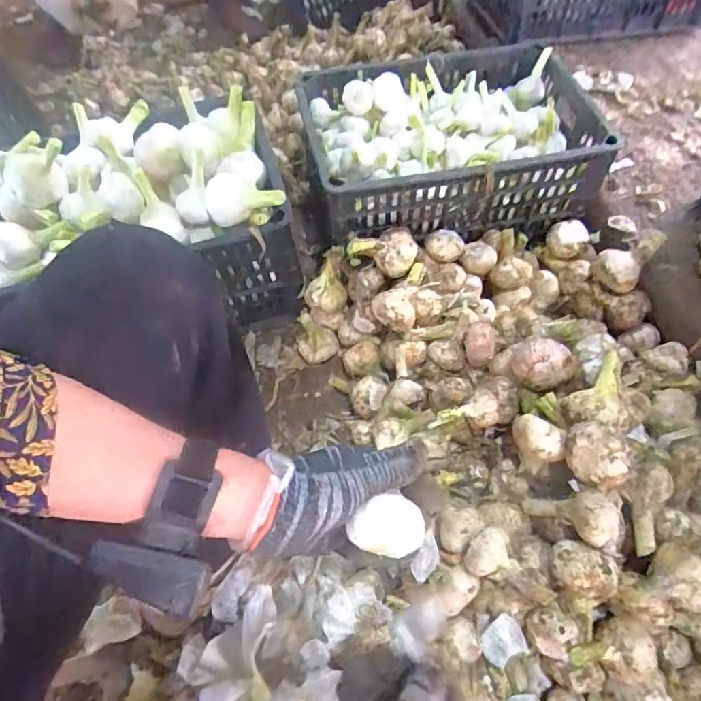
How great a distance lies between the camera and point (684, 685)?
0.47 m

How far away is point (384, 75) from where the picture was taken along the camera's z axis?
764 millimetres

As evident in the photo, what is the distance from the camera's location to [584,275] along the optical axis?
29.80 inches

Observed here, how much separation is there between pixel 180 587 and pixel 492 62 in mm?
920

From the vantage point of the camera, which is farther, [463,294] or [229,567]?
[463,294]

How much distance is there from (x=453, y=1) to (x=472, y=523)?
122.8cm

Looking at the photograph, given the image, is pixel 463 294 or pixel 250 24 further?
pixel 250 24

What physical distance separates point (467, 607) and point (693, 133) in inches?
35.17

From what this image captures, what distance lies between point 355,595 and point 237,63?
1048 millimetres

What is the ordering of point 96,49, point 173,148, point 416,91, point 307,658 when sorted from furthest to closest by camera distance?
point 96,49
point 416,91
point 173,148
point 307,658

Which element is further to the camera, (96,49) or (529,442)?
(96,49)

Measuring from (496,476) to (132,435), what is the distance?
422mm

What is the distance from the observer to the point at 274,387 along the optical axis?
73.6 cm

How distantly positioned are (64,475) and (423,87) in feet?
2.67

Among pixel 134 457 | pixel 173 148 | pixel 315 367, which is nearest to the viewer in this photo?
pixel 134 457

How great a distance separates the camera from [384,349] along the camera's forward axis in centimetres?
71.4

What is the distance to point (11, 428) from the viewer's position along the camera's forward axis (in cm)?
25.5

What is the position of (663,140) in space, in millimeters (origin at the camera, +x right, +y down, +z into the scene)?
(554, -371, 852)

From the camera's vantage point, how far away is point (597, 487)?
0.49 m

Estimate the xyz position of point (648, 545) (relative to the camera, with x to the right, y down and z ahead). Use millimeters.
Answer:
(299, 196, 484)

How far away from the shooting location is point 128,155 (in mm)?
676

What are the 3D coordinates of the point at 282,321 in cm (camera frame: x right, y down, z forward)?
(-10.9, -4.6, 76.7)

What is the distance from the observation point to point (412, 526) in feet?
1.05
